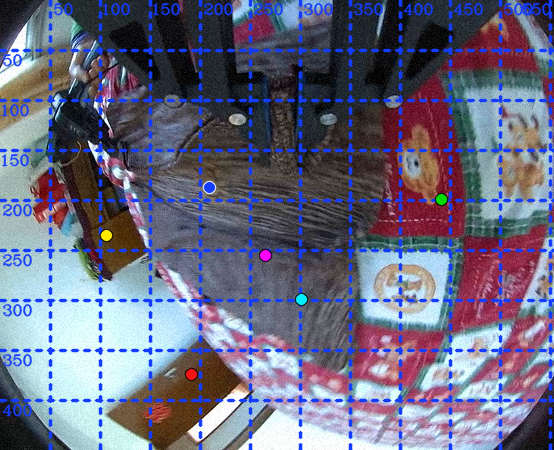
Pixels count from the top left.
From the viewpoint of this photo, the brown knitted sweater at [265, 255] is 19.5cm away.
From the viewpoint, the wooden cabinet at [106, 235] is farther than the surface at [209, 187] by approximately 78.5cm.
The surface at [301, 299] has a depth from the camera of 19.0cm.
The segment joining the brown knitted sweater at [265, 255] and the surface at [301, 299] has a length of 5.4cm.
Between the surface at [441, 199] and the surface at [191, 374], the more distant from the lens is the surface at [191, 374].
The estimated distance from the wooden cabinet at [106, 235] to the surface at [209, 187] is 131.3cm.
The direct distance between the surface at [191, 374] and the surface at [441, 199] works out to 260.9cm.
